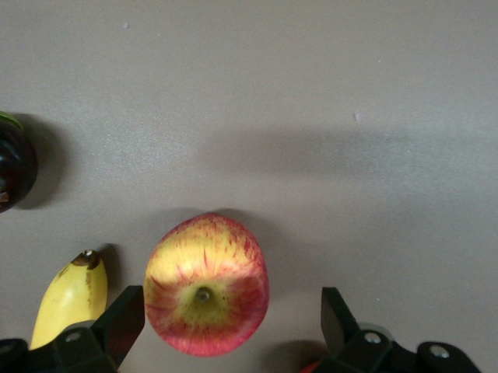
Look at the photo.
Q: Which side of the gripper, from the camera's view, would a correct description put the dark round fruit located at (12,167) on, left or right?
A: Left
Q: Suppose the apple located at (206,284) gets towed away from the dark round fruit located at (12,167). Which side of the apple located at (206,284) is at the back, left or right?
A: Left
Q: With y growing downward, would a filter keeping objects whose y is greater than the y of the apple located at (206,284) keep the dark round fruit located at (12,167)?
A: No
